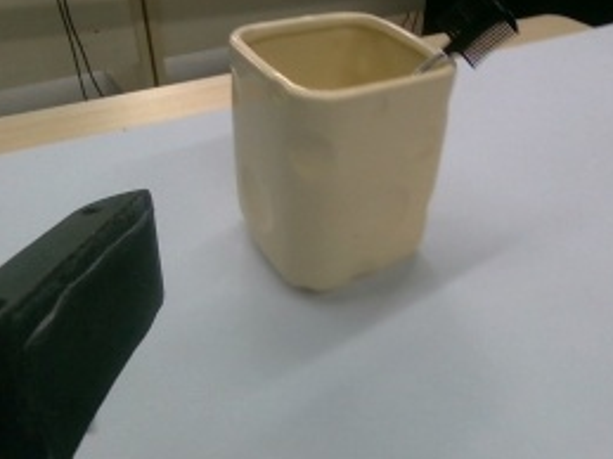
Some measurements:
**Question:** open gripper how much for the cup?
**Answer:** 9.5 cm.

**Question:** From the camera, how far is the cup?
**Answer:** 19.7 cm.

